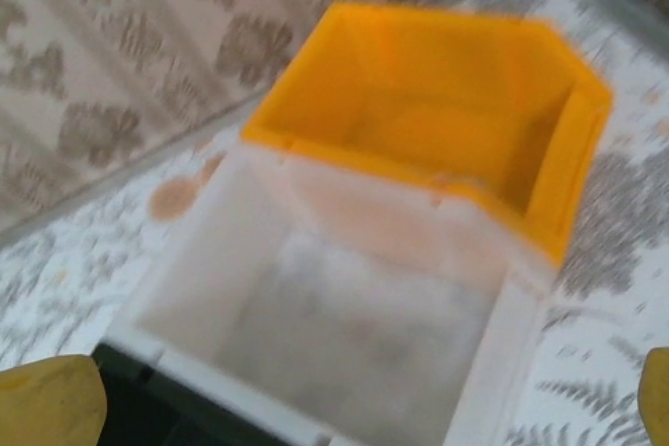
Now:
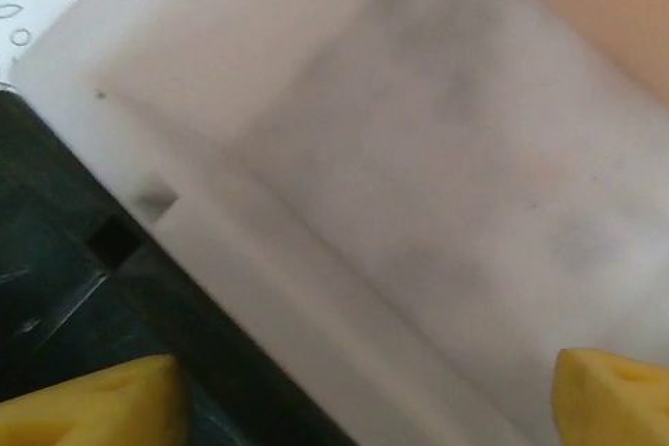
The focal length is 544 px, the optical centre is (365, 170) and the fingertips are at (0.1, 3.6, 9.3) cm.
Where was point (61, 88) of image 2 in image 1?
[124, 330]
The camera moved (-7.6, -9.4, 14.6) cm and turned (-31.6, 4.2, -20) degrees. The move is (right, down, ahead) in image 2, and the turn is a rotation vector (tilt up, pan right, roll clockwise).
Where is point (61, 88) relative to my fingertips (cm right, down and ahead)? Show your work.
In image 1: (124, 330)
Lens distortion: small
Corrected for the turn = (124, 330) rotated by (31.6, -4.2, 20) degrees = (76, -80)
Shift in y = -80 - 88 = -168 px
Pixels from centre = -80 - 170 = -250 px
Depth = (focal length · move down - pixels from centre · move ahead) / shift = (544 · (-9.4) - (-250) · 14.6) / (-168) = (-5113.6 - (-3650)) / (-168) = -1463.6 / (-168) = 8.7 cm
Right of the camera = (x - centre x) · depth / focal length = (61 - 365) · 8.7 / 544 = -4.9 cm
Down from the camera = (y - centre y) · depth / focal length = (88 - 170) · 8.7 / 544 = -1.3 cm
Offset = (right, down, depth) - fingertips = (-4.9, -1.3, 8.7) - (0.1, 3.6, 9.3) = (-5.0, -4.9, -0.6) cm
Between the fingers? no
